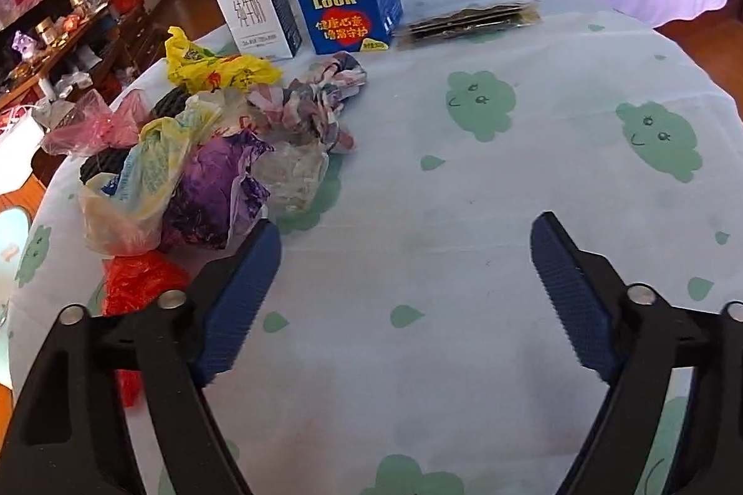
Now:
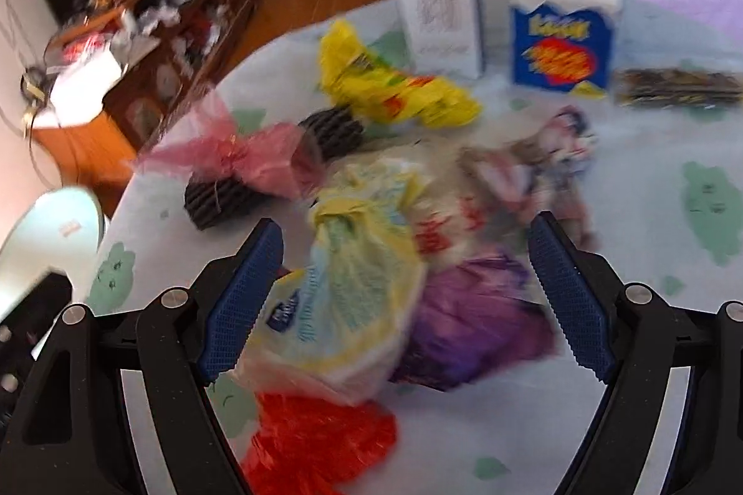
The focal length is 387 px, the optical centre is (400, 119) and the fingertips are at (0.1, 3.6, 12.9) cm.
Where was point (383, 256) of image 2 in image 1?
[170, 143]
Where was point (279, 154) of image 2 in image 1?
[131, 116]
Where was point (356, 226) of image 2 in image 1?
[160, 133]
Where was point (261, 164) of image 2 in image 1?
[120, 126]
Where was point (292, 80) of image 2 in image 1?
[160, 87]
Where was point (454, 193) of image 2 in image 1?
[235, 115]
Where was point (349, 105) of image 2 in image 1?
[184, 84]
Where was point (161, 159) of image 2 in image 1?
[61, 144]
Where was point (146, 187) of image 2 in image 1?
[58, 183]
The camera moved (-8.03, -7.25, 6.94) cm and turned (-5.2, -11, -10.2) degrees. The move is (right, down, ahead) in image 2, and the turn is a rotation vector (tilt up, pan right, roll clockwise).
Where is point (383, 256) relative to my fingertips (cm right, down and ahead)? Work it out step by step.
Match in image 1: (170, 143)
Lens distortion: large, but it has little effect on this depth
With the camera's turn undone = (170, 143) rotated by (5.2, 11, 10.2) degrees = (263, 76)
Disparity in y = 76 - 256 = -180 px
Pixels from centre = 76 - 119 = -43 px
Depth = (focal length * move down - pixels from centre * move ahead) / disparity = (387 * (-7.25) - (-43) * 6.94) / (-180) = (-2805.75 - (-298.42)) / (-180) = -2507.33 / (-180) = 13.9 cm
Right of the camera ≈ -0.6 cm
Down from the camera ≈ 5.2 cm
Offset = (right, down, depth) - fingertips = (-0.6, 5.2, 13.9) - (0.1, 3.6, 12.9) = (-0.7, 1.6, 1.0) cm
Between the fingers? maybe
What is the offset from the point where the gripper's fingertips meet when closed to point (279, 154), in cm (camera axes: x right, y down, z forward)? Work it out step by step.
Match in image 1: (131, 116)
Lens distortion: too large to triangulate
Depth by eye ≈ 18.7 cm
Right of the camera ≈ -6.1 cm
Down from the camera ≈ 1.8 cm
Offset = (right, down, depth) - fingertips = (-6.1, 1.8, 18.7) - (0.1, 3.6, 12.9) = (-6.2, -1.8, 5.8) cm
Between the fingers? no
